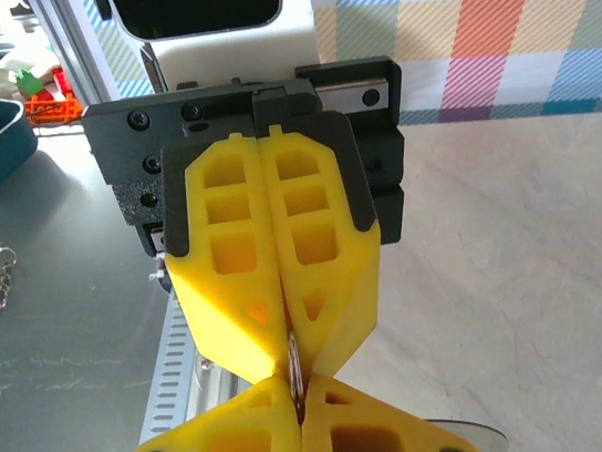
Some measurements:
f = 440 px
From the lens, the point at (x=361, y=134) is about 6.0 inches away.
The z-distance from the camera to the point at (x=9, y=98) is 31.9 inches.
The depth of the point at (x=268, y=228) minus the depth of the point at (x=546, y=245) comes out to -16.2 inches.
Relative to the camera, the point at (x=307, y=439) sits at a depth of 2.6 inches.
